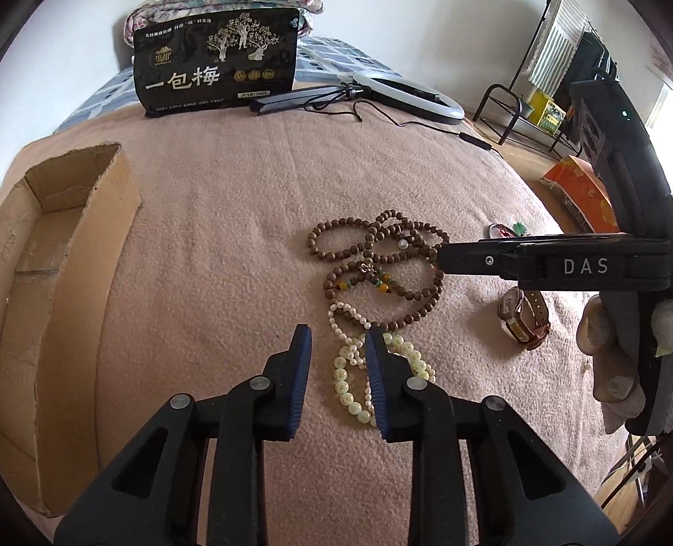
Input: The surface at x=277, y=238 or the surface at x=484, y=270: which one is farther away from the camera?
Output: I'd go with the surface at x=277, y=238.
Input: What's the camera depth reading for the surface at x=509, y=157?
Output: Maybe 1.290 m.
Input: What's the distance from my viewpoint to the surface at x=464, y=197?
Output: The depth is 0.279 m.
Input: How far apart are the surface at x=464, y=197 and the surface at x=509, y=157 in real space, point to point?
Output: They're about 1.520 m apart.
